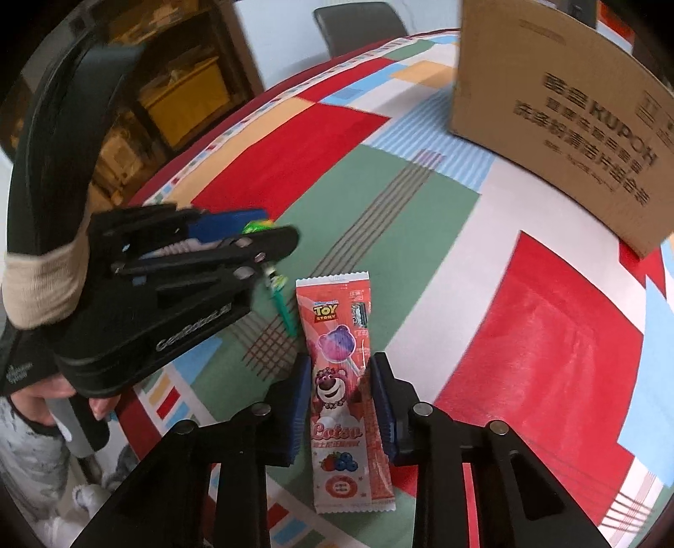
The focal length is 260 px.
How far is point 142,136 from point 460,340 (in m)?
1.023

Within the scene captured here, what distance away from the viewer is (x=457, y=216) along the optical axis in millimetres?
156

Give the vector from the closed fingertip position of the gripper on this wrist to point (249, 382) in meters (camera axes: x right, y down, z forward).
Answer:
(-0.052, 0.015, 0.003)

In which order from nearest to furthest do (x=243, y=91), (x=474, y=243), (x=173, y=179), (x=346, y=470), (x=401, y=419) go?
(x=401, y=419) < (x=346, y=470) < (x=474, y=243) < (x=173, y=179) < (x=243, y=91)

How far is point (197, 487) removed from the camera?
0.160 ft

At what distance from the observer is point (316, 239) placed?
16.3 cm

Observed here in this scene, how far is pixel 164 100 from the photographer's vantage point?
1.764 ft

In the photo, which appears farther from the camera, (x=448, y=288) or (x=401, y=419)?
(x=448, y=288)

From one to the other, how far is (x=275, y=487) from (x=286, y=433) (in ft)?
0.234

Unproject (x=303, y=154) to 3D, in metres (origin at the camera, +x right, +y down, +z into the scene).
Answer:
(-0.032, -0.119, 0.203)

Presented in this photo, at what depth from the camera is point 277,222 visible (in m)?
0.174

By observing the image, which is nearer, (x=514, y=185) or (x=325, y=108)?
(x=514, y=185)

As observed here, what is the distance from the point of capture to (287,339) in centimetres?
14.0

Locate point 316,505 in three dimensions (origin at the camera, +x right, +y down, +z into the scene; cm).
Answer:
(-1.1, 10.1, 9.1)

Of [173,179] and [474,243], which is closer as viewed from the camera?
[474,243]

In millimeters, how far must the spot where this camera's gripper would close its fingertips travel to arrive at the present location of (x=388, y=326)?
30

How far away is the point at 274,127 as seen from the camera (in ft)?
0.756

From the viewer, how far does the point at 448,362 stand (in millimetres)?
122

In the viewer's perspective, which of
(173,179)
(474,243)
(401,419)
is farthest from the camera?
(173,179)

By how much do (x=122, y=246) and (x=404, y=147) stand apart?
213mm

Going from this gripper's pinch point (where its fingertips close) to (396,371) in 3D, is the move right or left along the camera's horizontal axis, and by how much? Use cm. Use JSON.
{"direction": "right", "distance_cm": 2.7}

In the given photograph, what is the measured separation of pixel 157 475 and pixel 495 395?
148 millimetres

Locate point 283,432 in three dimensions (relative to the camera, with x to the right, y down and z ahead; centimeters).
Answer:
(-1.8, 4.5, 7.2)

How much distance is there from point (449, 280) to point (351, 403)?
8.5 centimetres

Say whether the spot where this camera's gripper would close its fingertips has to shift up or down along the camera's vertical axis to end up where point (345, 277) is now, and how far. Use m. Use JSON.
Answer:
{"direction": "up", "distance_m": 0.043}

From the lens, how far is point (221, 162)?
218mm

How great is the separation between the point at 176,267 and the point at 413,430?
0.343 ft
